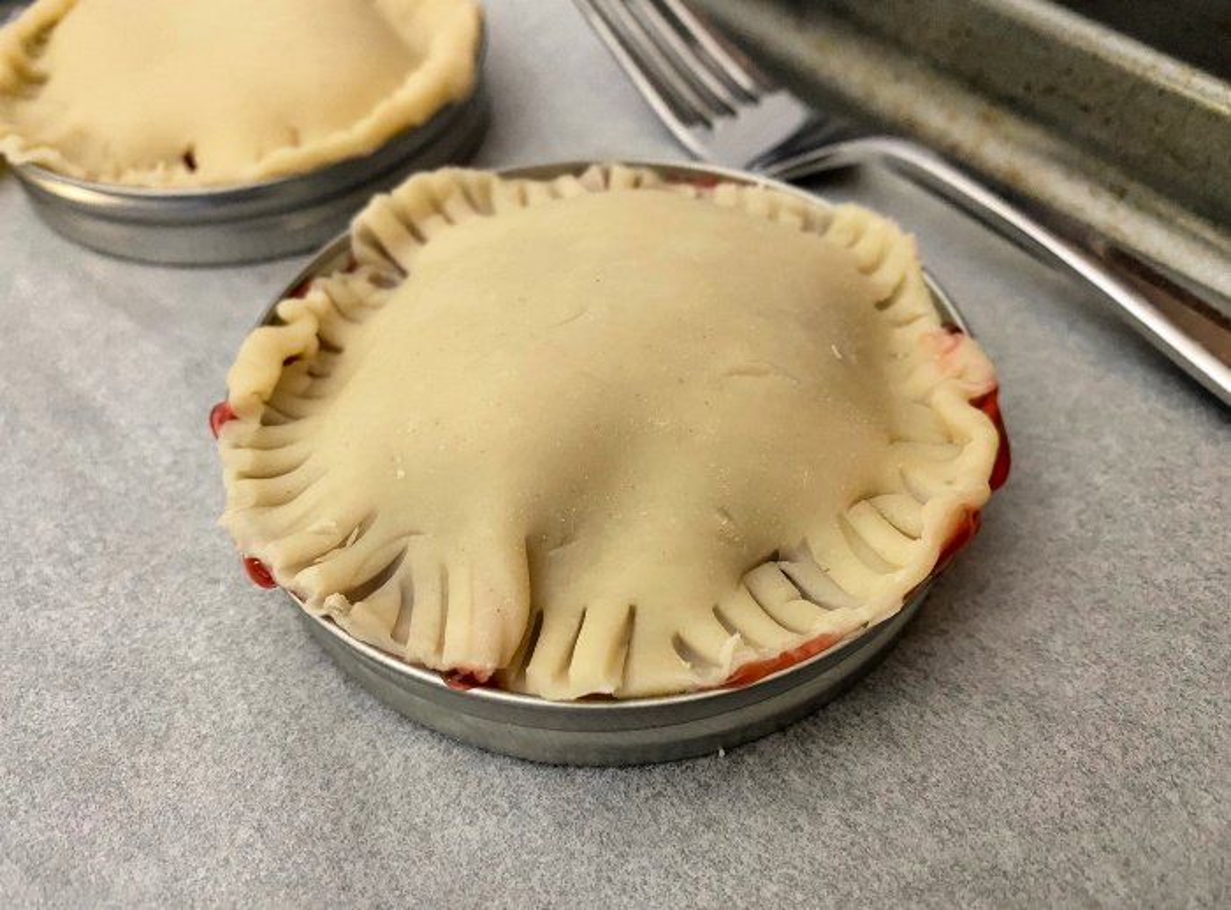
* **the silver metal rim near (609, 715) width:** 8 cm.
* **physical length of the mini pie near (609, 430):** 9 cm.
* **the mini pie near (609, 430) camera depth:** 20 cm.
